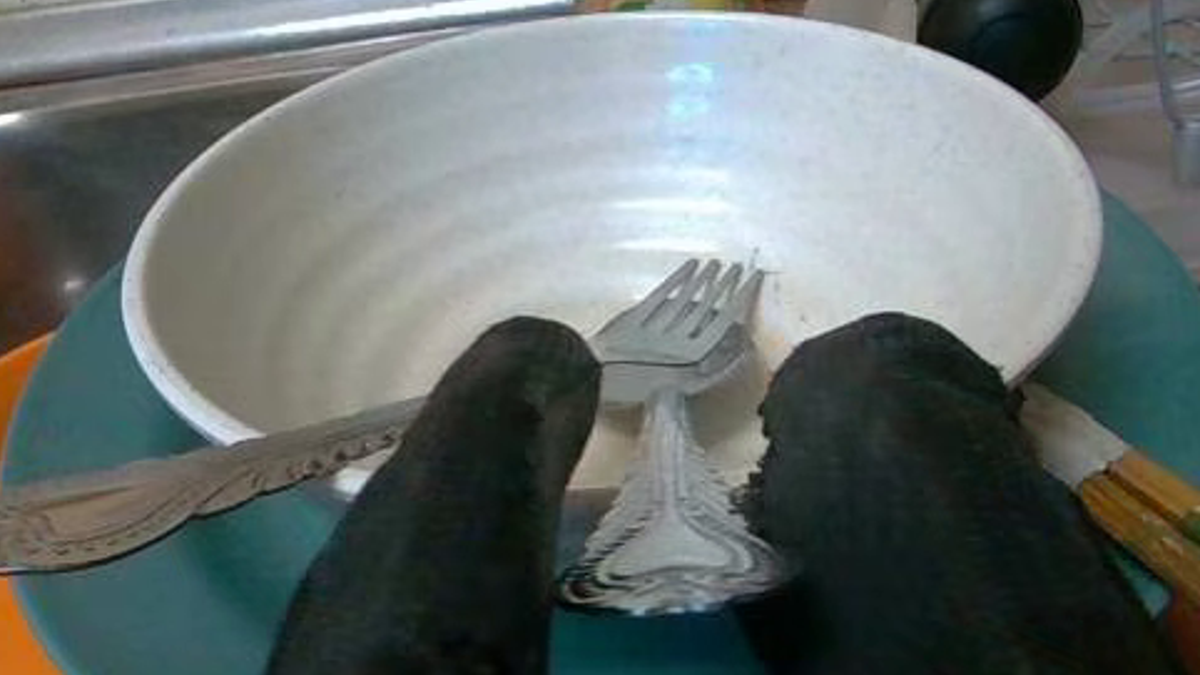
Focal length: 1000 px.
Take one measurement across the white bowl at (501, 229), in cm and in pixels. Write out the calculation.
Physical span: about 15.7 cm
Opposite edges: (152, 209), (1094, 264)
Span in pixels = sqrt((1094 - 152)^2 + (264 - 209)^2) = 944 px
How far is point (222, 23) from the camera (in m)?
0.525
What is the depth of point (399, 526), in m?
0.067
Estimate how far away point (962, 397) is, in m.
0.079
